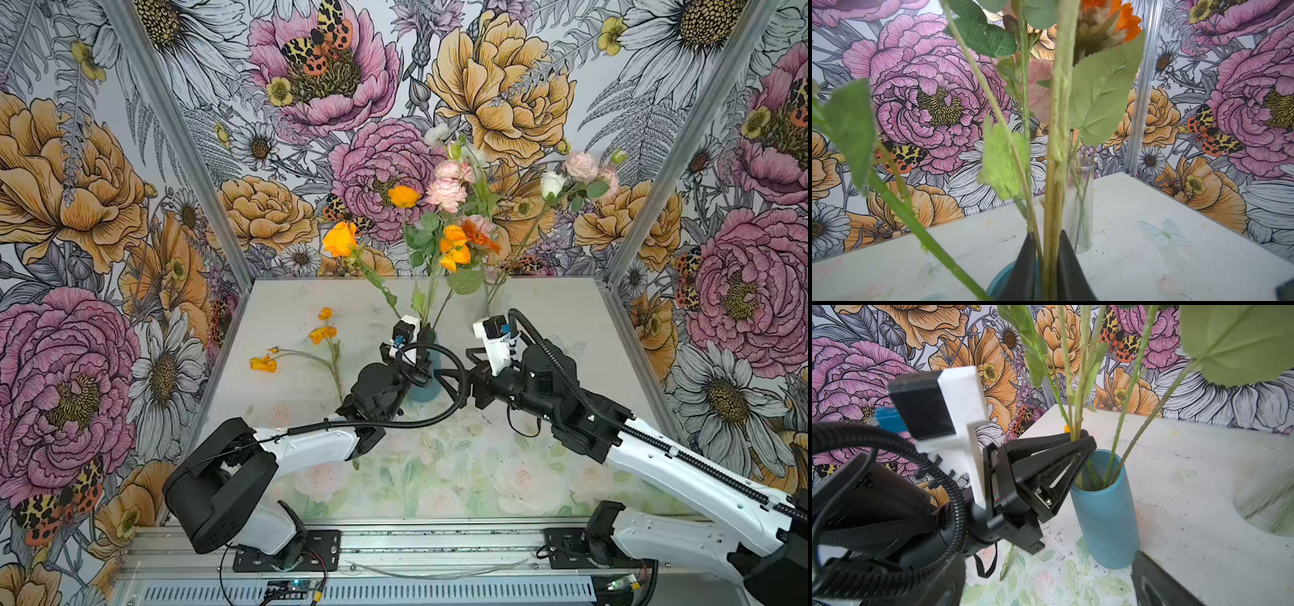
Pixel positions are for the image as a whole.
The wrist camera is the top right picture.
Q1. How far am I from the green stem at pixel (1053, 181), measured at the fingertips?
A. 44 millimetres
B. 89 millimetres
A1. A. 44 millimetres

